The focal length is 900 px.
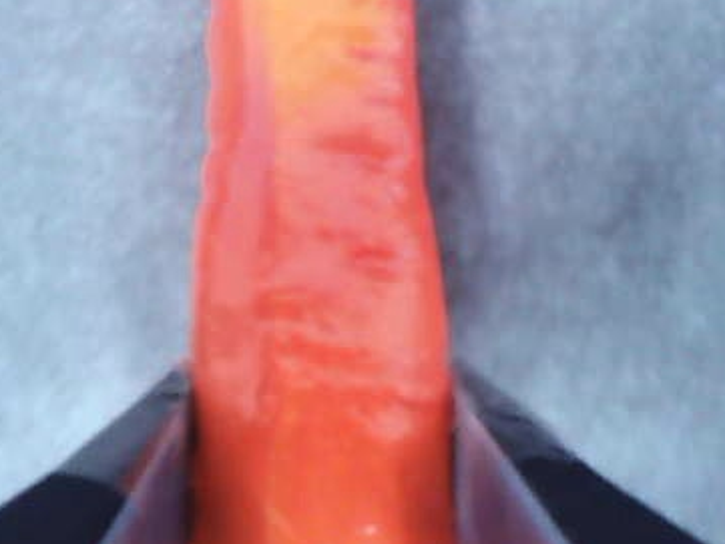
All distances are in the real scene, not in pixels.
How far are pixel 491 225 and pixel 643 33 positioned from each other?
3.8 cm

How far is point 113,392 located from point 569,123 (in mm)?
90

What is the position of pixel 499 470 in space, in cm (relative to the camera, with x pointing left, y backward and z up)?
(-1.6, -11.0, -2.3)

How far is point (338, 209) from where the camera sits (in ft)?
0.389

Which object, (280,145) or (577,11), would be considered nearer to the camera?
(280,145)

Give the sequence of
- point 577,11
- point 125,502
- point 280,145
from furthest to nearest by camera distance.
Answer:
point 577,11 > point 280,145 > point 125,502

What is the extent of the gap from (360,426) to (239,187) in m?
0.035

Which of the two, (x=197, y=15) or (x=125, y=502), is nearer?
(x=125, y=502)

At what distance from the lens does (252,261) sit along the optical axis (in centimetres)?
11.8

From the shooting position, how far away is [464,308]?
0.490 feet

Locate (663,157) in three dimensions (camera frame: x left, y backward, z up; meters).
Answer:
(-0.047, -0.143, 0.018)

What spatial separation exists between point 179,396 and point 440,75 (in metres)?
0.065

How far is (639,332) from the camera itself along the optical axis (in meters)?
0.147

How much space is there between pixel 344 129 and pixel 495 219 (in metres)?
0.038

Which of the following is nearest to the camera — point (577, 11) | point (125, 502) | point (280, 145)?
point (125, 502)

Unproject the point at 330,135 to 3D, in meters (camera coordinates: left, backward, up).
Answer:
(0.004, -0.119, 0.018)

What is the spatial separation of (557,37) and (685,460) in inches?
2.76

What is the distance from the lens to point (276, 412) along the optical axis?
0.117 m

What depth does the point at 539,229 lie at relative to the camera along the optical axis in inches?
5.76

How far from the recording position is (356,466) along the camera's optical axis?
0.388ft

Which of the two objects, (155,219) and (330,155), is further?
(155,219)

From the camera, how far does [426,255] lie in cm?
12.3

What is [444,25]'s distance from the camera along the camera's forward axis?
5.64 inches
